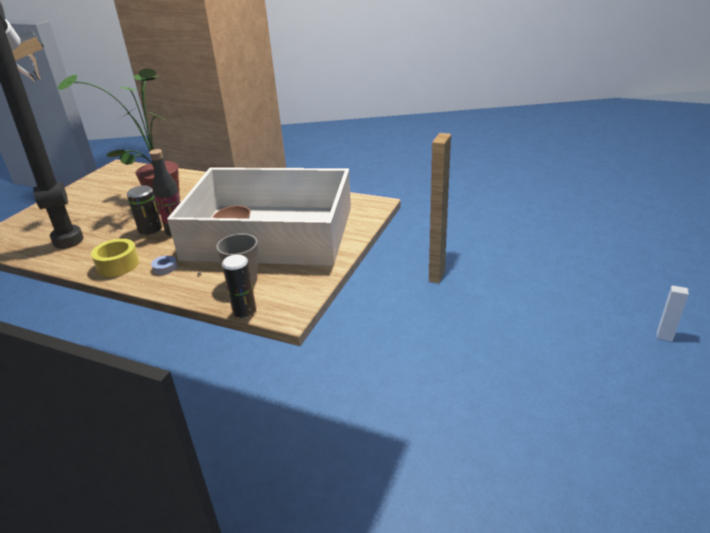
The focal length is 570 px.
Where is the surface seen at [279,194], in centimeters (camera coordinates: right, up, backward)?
(-21.7, 20.7, -161.7)

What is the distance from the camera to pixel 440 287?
9.019ft

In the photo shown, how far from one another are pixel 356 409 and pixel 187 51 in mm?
1613

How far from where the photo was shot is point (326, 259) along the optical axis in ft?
4.49

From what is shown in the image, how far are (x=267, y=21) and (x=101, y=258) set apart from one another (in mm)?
1704

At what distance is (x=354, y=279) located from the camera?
284.3 centimetres

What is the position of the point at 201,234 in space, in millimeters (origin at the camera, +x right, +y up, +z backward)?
(-374, 79, -1374)

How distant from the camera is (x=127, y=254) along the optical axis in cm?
137.6

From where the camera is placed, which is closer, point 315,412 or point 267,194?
point 267,194

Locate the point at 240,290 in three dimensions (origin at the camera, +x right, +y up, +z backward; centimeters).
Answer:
(-23.7, -4.9, -117.4)

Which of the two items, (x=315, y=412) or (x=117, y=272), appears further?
(x=315, y=412)

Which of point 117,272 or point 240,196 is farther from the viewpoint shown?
point 240,196

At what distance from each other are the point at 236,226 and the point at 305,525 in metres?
0.99

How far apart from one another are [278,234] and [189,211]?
281 mm

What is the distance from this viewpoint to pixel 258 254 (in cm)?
138.5

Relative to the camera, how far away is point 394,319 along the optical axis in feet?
8.41

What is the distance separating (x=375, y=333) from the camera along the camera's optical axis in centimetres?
248.8

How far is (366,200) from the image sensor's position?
165.4 centimetres

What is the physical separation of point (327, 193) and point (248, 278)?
50.1cm

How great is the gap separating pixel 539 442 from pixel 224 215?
1.31 metres

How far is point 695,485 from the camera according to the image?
179.5cm
